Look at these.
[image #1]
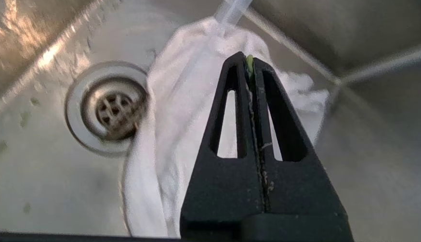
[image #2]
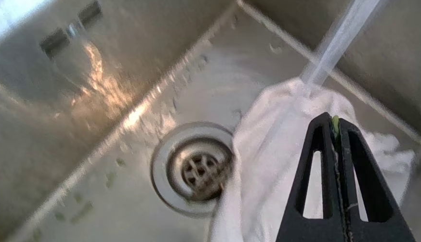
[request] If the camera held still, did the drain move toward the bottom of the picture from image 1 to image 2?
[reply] Yes.
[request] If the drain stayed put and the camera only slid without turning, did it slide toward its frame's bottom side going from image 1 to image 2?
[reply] No.
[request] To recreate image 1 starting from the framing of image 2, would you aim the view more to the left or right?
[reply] Right.
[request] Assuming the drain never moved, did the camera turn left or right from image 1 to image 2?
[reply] Left.
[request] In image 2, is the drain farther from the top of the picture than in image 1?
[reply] Yes.
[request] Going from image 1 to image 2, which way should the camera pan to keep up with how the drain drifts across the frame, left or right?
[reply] Right.
